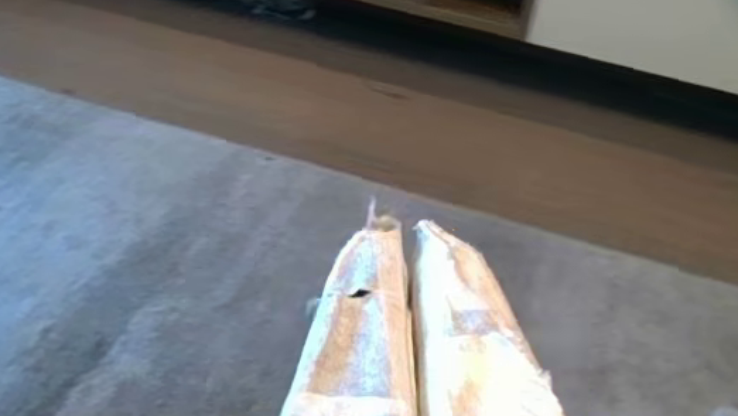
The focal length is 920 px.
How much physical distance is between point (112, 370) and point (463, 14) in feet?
2.954

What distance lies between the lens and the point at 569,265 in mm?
1266

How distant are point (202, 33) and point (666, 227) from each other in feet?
2.931

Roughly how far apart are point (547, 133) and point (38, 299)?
34.88 inches

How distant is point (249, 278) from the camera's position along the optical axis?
3.794 feet

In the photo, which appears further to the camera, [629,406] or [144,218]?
[144,218]

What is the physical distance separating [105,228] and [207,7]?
739 millimetres

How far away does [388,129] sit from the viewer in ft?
4.969

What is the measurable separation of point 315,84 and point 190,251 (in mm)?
523

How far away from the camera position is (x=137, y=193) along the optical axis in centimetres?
127.4

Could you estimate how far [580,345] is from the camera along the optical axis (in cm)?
113.2

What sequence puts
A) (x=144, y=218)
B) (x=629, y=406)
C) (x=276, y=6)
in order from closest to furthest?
(x=629, y=406)
(x=144, y=218)
(x=276, y=6)

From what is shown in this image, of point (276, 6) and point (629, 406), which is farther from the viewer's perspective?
point (276, 6)

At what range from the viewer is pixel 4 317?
1040 mm

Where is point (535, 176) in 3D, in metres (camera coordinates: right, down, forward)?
(0.254, -0.045, 1.458)

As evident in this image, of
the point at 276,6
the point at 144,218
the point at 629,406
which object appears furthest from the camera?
the point at 276,6

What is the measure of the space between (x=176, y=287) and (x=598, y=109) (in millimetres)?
881

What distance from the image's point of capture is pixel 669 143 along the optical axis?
5.247 ft

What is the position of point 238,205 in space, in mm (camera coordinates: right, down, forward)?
(-187, 0, 1280)

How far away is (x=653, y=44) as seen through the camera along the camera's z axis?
1524 millimetres

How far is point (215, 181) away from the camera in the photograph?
52.17 inches

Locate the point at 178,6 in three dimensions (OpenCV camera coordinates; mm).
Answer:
(-374, -386, 1798)
